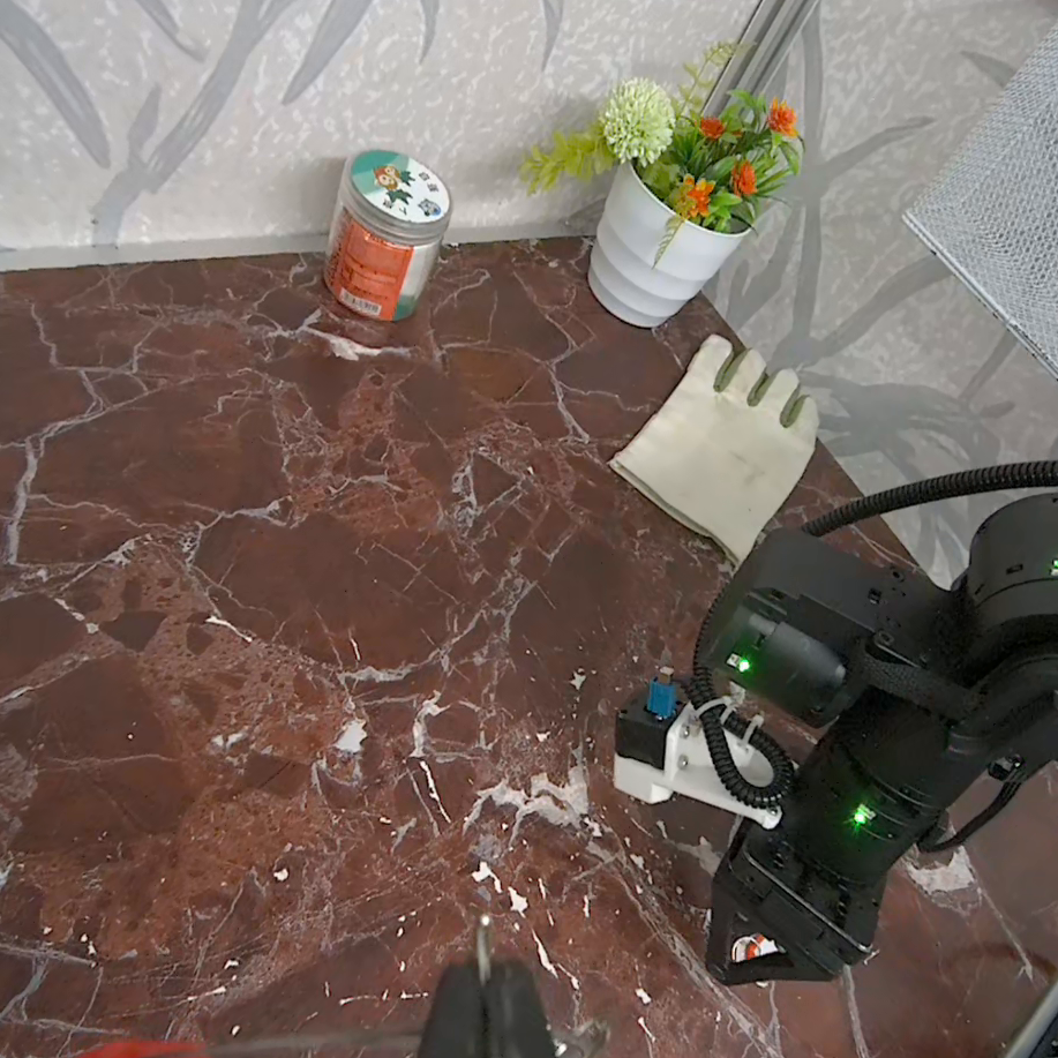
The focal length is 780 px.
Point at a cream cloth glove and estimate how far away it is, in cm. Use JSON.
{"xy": [718, 454], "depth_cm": 68.1}
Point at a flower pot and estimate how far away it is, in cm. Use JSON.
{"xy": [642, 286], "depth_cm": 71.4}
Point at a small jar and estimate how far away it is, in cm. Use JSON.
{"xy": [395, 204], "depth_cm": 56.3}
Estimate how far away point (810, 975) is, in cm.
38.0
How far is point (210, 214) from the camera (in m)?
0.617
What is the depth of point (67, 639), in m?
0.409
